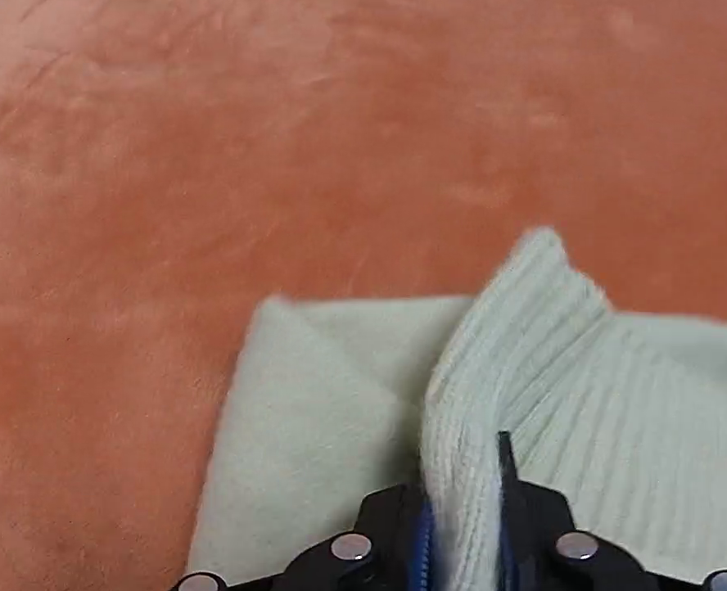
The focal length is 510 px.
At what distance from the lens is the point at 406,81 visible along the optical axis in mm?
218

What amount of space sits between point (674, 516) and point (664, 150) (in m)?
0.20

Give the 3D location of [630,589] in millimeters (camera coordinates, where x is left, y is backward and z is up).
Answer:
(-37, -57, -44)

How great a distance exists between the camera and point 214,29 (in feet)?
0.72

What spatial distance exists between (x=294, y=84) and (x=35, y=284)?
0.13m

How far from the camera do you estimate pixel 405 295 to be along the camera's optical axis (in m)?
0.17

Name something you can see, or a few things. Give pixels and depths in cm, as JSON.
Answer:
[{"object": "cream knitted sweater", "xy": [708, 443], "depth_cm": 14.1}, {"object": "orange plush blanket", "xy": [316, 115], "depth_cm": 19.8}]

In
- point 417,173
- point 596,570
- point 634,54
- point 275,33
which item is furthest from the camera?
point 634,54

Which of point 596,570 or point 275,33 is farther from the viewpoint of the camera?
point 275,33

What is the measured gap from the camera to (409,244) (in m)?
0.17

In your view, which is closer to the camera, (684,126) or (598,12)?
(684,126)

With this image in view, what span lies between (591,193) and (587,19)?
0.588 feet

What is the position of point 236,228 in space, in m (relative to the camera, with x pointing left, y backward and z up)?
(0.044, -0.168, 0.023)

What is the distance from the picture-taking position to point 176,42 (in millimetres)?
211

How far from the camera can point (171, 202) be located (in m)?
0.17

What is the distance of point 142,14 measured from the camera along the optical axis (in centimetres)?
22.1

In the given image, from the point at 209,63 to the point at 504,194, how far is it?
0.14 metres

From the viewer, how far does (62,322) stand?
0.14 metres
